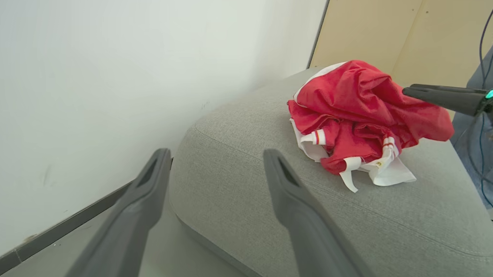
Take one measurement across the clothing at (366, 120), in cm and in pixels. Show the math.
Real size ≈ 15.6 cm
Edge pixels: (328, 170), (396, 84)
Size in pixels = √((396 - 328)² + (170 - 84)²) = 110 px
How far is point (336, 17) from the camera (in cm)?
158.7
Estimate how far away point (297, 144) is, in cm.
41.7
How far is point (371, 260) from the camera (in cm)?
32.8
